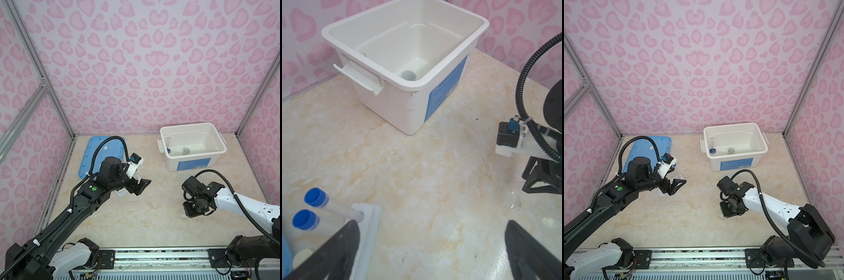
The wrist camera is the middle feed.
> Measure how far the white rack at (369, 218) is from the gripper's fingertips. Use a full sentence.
The separation between the fingertips and the white rack at (369, 218) measures 20.3 cm.
